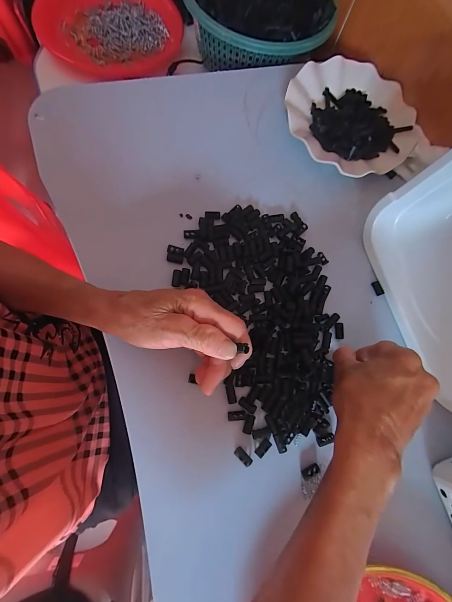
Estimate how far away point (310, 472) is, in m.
0.266
